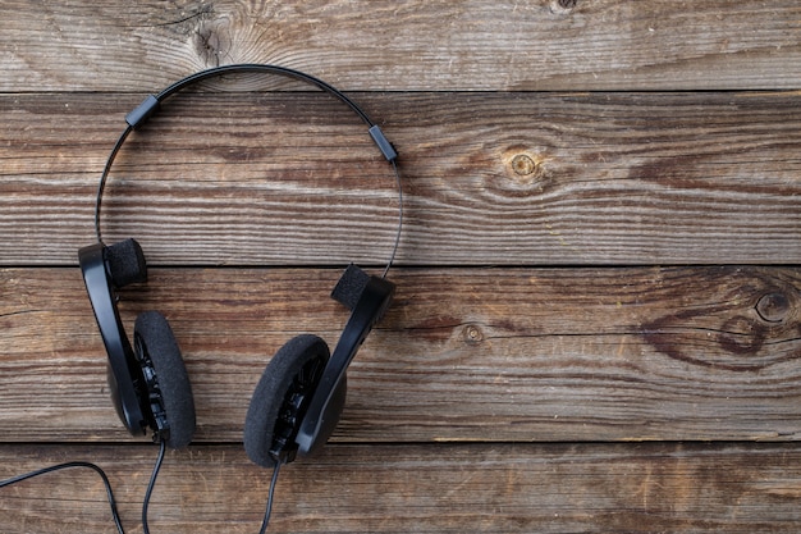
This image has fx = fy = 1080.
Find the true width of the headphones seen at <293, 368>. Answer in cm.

11.6 centimeters

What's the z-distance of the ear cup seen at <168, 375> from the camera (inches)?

16.8 inches

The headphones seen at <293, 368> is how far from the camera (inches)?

16.7 inches

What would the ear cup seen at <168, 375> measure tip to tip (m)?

0.055 meters

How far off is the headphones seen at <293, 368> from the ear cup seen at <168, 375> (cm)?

5.0 centimeters

